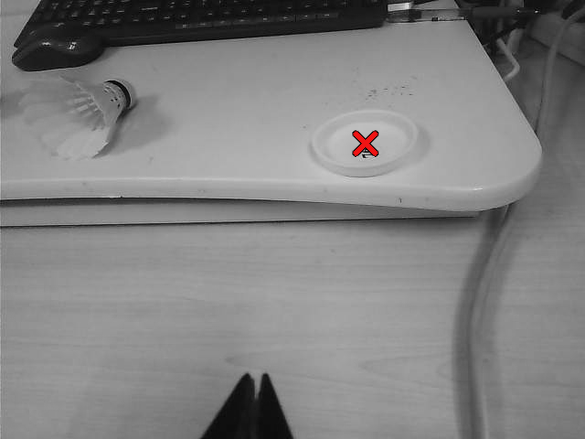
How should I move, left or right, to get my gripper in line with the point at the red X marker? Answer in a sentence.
In this image, the point at the red X marker sits on the gripper's right.
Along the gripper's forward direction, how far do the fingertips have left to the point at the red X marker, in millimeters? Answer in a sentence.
Depth-wise, along the approach, the point at the red X marker lies in front of the fingers by 204 mm.
